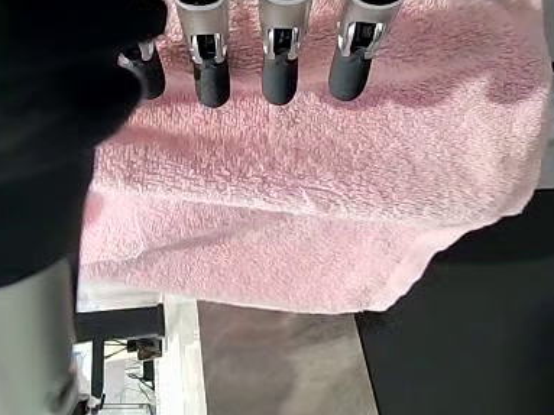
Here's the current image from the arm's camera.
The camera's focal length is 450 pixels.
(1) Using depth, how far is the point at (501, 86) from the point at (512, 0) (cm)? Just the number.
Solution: 3.7
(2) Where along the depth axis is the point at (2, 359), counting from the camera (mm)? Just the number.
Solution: 67
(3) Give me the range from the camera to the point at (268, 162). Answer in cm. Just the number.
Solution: 20.1
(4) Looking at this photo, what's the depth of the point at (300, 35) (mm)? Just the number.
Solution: 139
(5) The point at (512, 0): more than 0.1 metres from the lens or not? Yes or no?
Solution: Yes
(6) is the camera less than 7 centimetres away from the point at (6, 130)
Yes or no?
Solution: Yes
